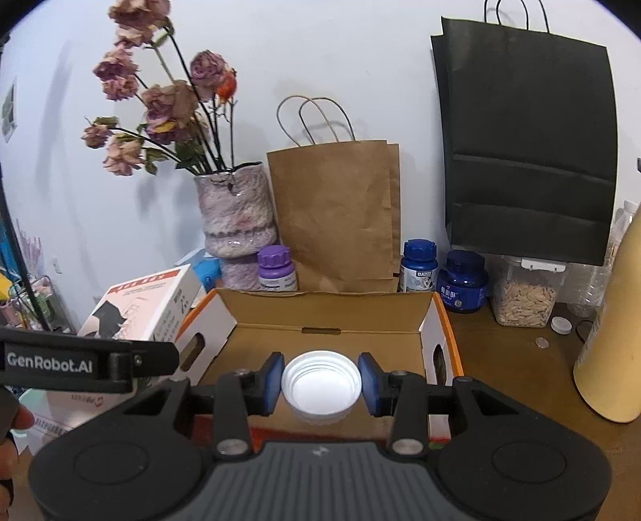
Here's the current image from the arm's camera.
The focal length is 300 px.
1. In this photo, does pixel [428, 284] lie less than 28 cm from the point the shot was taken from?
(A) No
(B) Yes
(A)
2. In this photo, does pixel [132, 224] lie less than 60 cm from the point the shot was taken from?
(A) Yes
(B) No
(B)
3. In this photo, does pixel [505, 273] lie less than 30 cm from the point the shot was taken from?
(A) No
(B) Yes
(A)
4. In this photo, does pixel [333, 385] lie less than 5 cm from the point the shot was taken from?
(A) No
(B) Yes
(A)
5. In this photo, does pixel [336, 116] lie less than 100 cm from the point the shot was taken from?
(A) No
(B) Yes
(B)
